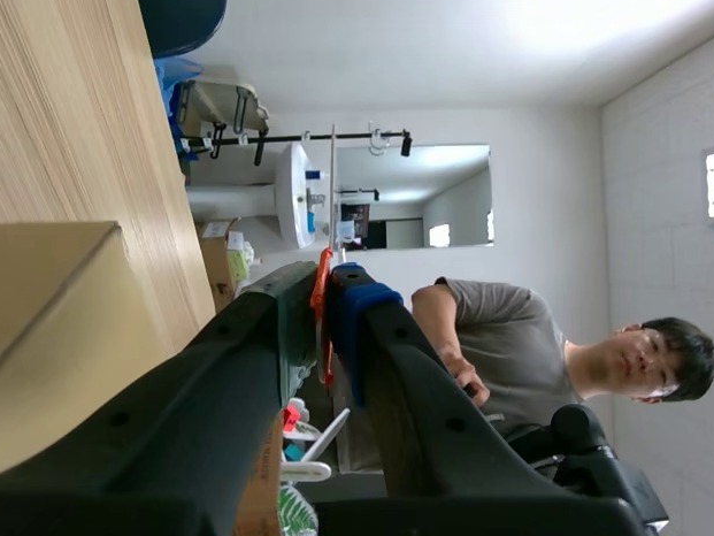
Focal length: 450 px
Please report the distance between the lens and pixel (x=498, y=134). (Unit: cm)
The camera is 258.2 centimetres from pixel (x=498, y=134).
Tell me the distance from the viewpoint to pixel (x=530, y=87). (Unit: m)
Depth: 2.306 metres.
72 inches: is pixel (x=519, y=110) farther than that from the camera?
yes
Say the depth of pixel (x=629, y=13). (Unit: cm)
Looks like 164.5 centimetres.
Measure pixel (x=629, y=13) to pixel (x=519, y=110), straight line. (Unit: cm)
About 93.2 centimetres apart.
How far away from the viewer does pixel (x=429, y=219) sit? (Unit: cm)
Close to 282.1 centimetres.
